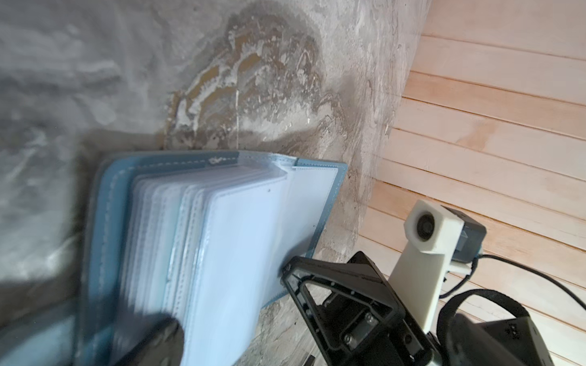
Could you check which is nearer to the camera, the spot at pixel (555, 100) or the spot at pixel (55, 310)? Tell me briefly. The spot at pixel (55, 310), it seems.
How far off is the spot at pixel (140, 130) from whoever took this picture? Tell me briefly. 0.083 m, roughly.
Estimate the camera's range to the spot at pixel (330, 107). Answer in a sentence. The spot at pixel (330, 107) sits about 0.206 m away.
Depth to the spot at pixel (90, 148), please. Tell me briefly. Close to 0.074 m.
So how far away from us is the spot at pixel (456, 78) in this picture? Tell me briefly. Close to 0.547 m.
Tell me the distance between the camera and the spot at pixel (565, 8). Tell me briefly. Approximately 0.456 m.
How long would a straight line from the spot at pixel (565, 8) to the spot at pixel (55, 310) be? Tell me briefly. Looks like 0.759 m.
